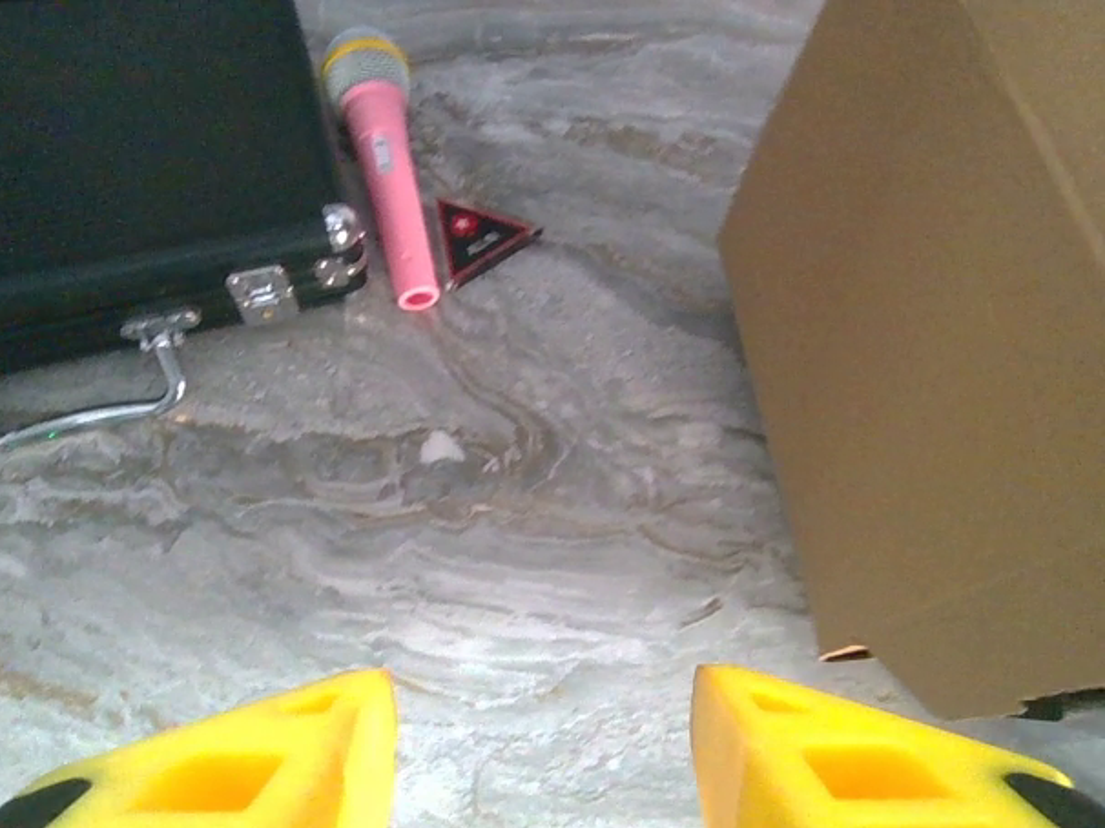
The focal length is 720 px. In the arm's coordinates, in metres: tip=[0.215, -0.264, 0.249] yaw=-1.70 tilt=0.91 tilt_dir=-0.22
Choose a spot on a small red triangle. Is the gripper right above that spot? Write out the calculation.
Small red triangle: pixel (480, 234)
Spot straight below the gripper: (473, 765)
Offset right in the image ≈ -0.007 m
Offset up in the image ≈ 0.273 m
Image right, in the arm's axes = (cos(yaw), sin(yaw)) = (cos(-1.70), sin(-1.70)) = (-0.129, -0.992)
Image up, in the arm's axes = (-sin(yaw), cos(yaw)) = (0.992, -0.129)
Move = offset right · image right + offset up · image up = -0.007 · (-0.129, -0.992) + 0.273 · (0.992, -0.129) = (0.272, -0.028) m
New position = tip + move = (0.215, -0.264) + (0.272, -0.028) = (0.487, -0.292) m
Distance to move = √(0.272² + (-0.028)²) = 0.273 m
Lined up (within 0.02 m)? 0.273 ≥ 0.02, so no
